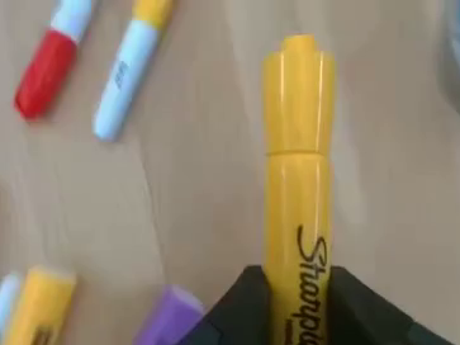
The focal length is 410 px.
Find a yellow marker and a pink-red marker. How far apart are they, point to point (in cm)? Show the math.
Yellow marker: pixel (41, 312), depth ≈ 16.2 cm
Pink-red marker: pixel (55, 56), depth ≈ 17.0 cm
Offset across the image ≈ 10.5 cm
Depth offset = 17.0 - 16.2 = 0.8 cm
Distance = sqrt(offset across the image^2 + depth offset^2) = sqrt(10.5^2 + 0.8^2) = 10.5 cm
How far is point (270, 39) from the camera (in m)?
0.185
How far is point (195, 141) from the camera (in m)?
0.180
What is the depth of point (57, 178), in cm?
17.3
